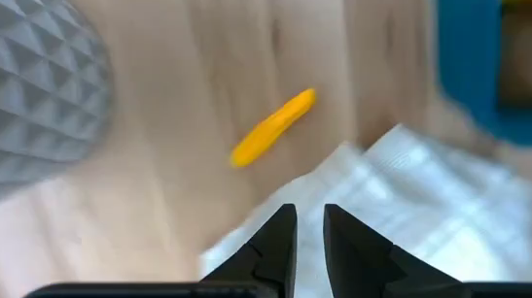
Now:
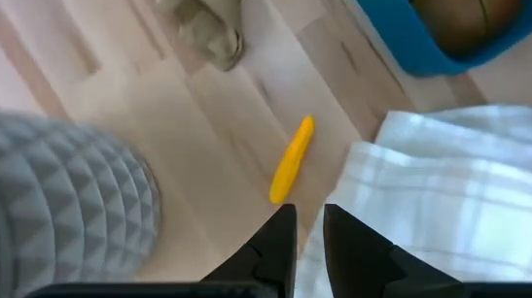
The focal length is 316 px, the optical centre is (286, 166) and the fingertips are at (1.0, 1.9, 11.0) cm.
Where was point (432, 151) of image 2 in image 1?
[416, 193]
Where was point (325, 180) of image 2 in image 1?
[300, 159]
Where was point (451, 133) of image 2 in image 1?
[443, 186]
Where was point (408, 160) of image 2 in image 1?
[390, 196]
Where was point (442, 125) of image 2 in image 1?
[438, 174]
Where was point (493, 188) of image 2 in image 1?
[454, 245]
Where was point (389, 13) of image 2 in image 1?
[465, 21]
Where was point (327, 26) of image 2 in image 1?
out of view
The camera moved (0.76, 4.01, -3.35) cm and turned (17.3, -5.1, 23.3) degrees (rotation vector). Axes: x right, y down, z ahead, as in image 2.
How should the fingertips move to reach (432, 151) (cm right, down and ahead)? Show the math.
Match in image 1: (416, 193)
Lens distortion: small
Without the rotation = (416, 193) rotated by (-17.3, 5.1, -23.3) degrees = (477, 228)
Disparity in y = 228 - 151 = 77 px
Pixels from centre = 228 - 166 = 62 px
Depth = (focal length × move down - pixels from centre × move ahead) / disparity = (316 × 4.01 - 62 × (-3.35)) / 77 = (1267.16 - (-207.7)) / 77 = 1474.86 / 77 = 19.2 cm
Right of the camera = (x - centre x) × depth / focal length = (432 - 286) × 19.2 / 316 = 8.9 cm
Down from the camera = (y - centre y) × depth / focal length = (151 - 166) × 19.2 / 316 = -0.9 cm
From the fingertips = (right, down, depth) - fingertips = (8.9, -0.9, 19.2) - (1.0, 1.9, 11.0) = (7.9, -2.8, 8.2) cm
Between the fingers? no
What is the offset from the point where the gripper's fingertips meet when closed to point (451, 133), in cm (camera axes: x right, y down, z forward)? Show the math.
Match in image 1: (443, 186)
Lens distortion: small
Without the rotation = (443, 186) rotated by (-17.3, 5.1, -23.3) degrees = (500, 210)
Disparity in y = 210 - 133 = 77 px
Pixels from centre = 210 - 166 = 44 px
Depth = (focal length × move down - pixels from centre × move ahead) / disparity = (316 × 4.01 - 44 × (-3.35)) / 77 = (1267.16 - (-147.4)) / 77 = 1414.56 / 77 = 18.4 cm
Right of the camera = (x - centre x) × depth / focal length = (451 - 286) × 18.4 / 316 = 9.6 cm
Down from the camera = (y - centre y) × depth / focal length = (133 - 166) × 18.4 / 316 = -1.9 cm
From the fingertips = (right, down, depth) - fingertips = (9.6, -1.9, 18.4) - (1.0, 1.9, 11.0) = (8.6, -3.8, 7.4) cm
Between the fingers? no
